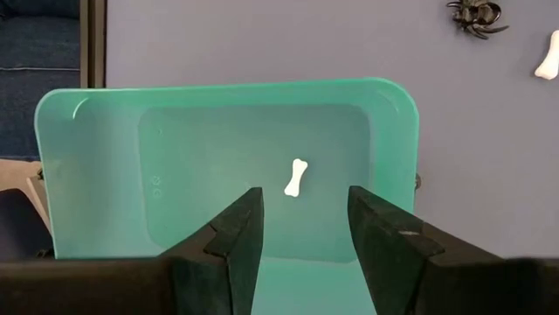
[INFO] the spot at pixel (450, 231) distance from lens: 18 centimetres.
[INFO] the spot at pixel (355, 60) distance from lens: 18 centimetres.
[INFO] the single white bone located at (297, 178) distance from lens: 19 centimetres.
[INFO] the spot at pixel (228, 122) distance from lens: 20 centimetres.
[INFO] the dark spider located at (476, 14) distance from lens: 16 centimetres.
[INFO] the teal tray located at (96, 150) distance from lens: 19 centimetres.
